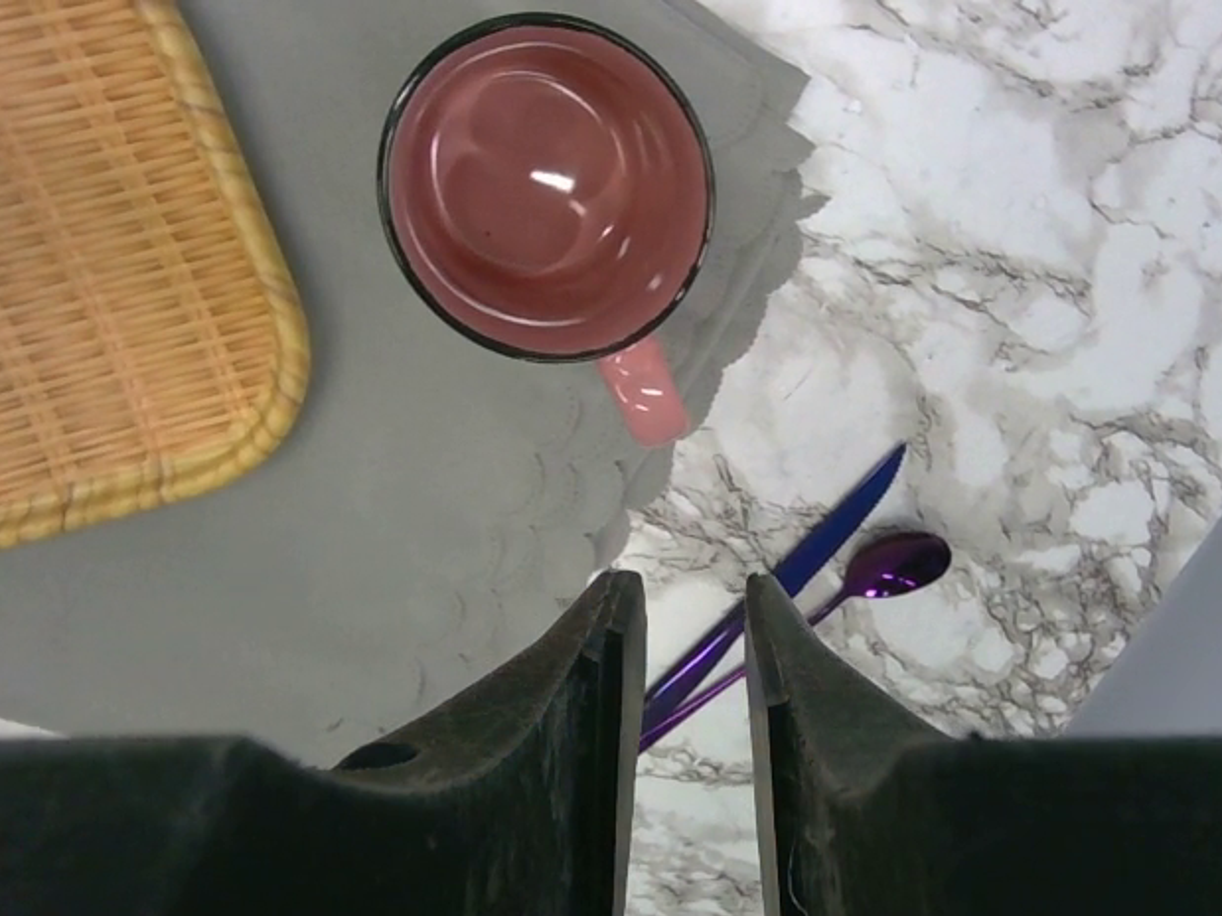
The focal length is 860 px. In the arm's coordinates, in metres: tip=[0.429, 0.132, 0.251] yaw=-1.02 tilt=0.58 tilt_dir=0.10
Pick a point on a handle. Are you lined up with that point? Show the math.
Handle: at (634, 370)
Going straight down, the gripper lands at: (560, 341)
Gap right in the image ~ 0.011 m
Gap up in the image ~ 0.011 m, after correcting for the viewing angle (in raw pixels, the point is below the landing spot)
Image right, in the arm's axes = (cos(yaw), sin(yaw)) = (cos(-1.02), sin(-1.02)) = (0.523, -0.852)
Image up, in the arm's axes = (-sin(yaw), cos(yaw)) = (0.852, 0.523)
Move = gap right * image right + gap up * image up = 0.011 * (0.523, -0.852) + 0.011 * (0.852, 0.523) = (0.015, -0.004) m
New position = tip + move = (0.429, 0.132) + (0.015, -0.004) = (0.444, 0.128) m
Distance to move = sqrt(0.015**2 + (-0.004)**2) = 0.016 m
Lined up (within 0.02 m)? 0.016 < 0.02, so yes
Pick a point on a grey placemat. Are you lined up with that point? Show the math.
Grey placemat: at (279, 610)
Going straight down, the gripper lands at: (560, 341)
Gap right in the image ~ -0.126 m
Gap up in the image ~ -0.106 m
Image right, in the arm's axes = (cos(yaw), sin(yaw)) = (cos(-1.02), sin(-1.02)) = (0.523, -0.852)
Image up, in the arm's axes = (-sin(yaw), cos(yaw)) = (0.852, 0.523)
Move = gap right * image right + gap up * image up = -0.126 * (0.523, -0.852) + (-0.106) * (0.852, 0.523) = (-0.156, 0.052) m
New position = tip + move = (0.429, 0.132) + (-0.156, 0.052) = (0.273, 0.184) m
Distance to move = sqrt((-0.156)**2 + 0.052**2) = 0.164 m
Lined up (within 0.02 m)? 0.164 >= 0.02, so no
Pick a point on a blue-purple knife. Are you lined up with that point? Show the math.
Blue-purple knife: at (808, 557)
Going straight down, the gripper lands at: (560, 341)
Gap right in the image ~ 0.115 m
Gap up in the image ~ -0.117 m
Image right, in the arm's axes = (cos(yaw), sin(yaw)) = (cos(-1.02), sin(-1.02)) = (0.523, -0.852)
Image up, in the arm's axes = (-sin(yaw), cos(yaw)) = (0.852, 0.523)
Move = gap right * image right + gap up * image up = 0.115 * (0.523, -0.852) + (-0.117) * (0.852, 0.523) = (-0.040, -0.159) m
New position = tip + move = (0.429, 0.132) + (-0.040, -0.159) = (0.389, -0.027) m
Distance to move = sqrt((-0.040)**2 + (-0.159)**2) = 0.164 m
Lined up (within 0.02 m)? 0.164 >= 0.02, so no
